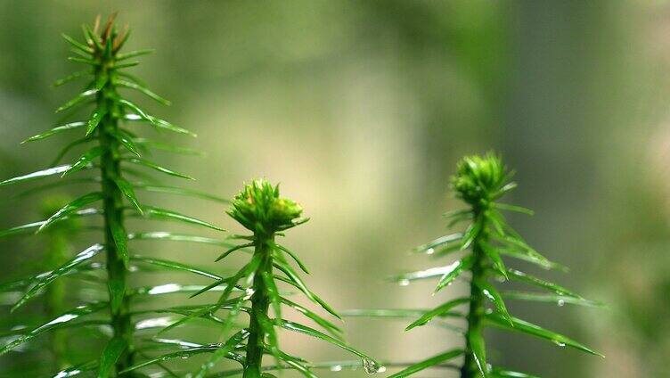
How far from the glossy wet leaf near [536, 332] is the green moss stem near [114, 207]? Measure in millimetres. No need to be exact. 30 millimeters
